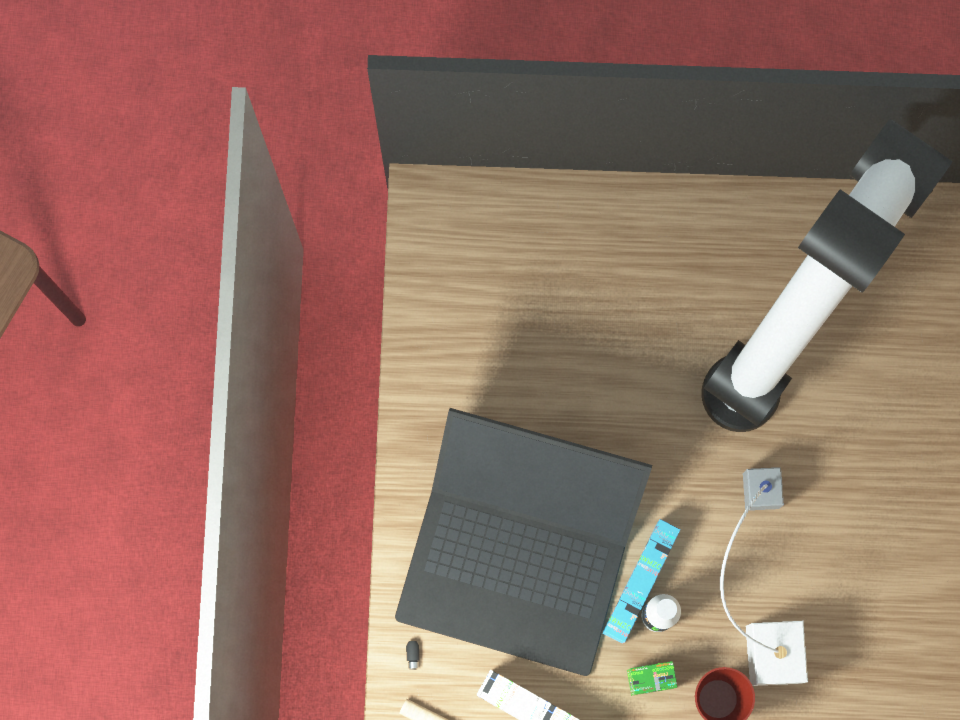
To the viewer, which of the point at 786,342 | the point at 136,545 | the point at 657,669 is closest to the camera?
the point at 786,342

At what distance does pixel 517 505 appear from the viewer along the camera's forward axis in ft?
10.33

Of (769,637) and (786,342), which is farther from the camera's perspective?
(769,637)

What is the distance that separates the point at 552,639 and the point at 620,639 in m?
0.11

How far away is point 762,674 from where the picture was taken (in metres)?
3.06

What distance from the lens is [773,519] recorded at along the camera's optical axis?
317.7cm

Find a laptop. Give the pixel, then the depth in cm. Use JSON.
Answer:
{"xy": [521, 542], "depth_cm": 315.9}

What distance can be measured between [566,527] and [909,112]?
0.81m

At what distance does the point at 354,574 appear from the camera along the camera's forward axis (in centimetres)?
384.9

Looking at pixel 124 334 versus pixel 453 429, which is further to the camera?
pixel 124 334

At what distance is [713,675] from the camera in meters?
3.08

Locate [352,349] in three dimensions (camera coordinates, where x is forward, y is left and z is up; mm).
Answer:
(3929, 244, 20)

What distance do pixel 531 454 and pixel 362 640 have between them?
35.72 inches

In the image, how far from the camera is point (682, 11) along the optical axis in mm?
4055

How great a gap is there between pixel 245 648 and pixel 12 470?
2.844ft

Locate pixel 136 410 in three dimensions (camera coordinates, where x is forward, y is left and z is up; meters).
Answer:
(3.907, 0.653, -0.096)

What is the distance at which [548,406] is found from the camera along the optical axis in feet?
10.53

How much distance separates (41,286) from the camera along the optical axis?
141.57 inches
